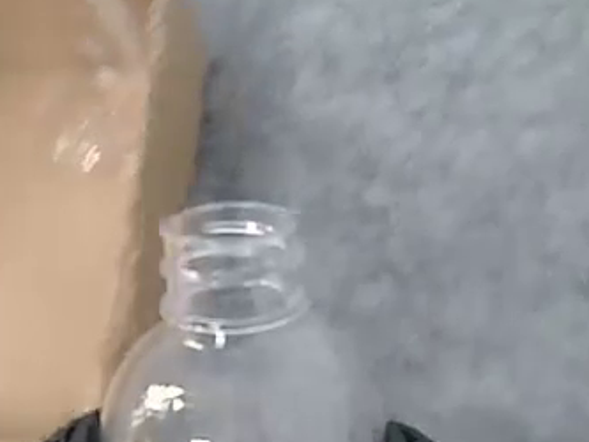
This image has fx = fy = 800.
(1) In this image, which is closer: point (87, 41) or point (568, 246)?
Solution: point (568, 246)
(2) Roughly how much farther back than point (257, 294) is point (197, 186) in cm?
Solution: 10.0 cm
(3) How far apart are point (257, 294) and point (87, 41) in real space, point to point in cm?
Solution: 15.3 cm
(4) Point (16, 244): more than 40 cm from the lens or not? Answer yes or no.
Solution: no
(5) Along the viewing direction, how far away is point (55, 264) in cm?
Solution: 21.8 cm
(6) How far from point (55, 264) is point (568, 246) in cm?
Solution: 13.6 cm
(7) Estimate the camera's range to point (441, 266). Report lengths in cm.
Solution: 20.6 cm
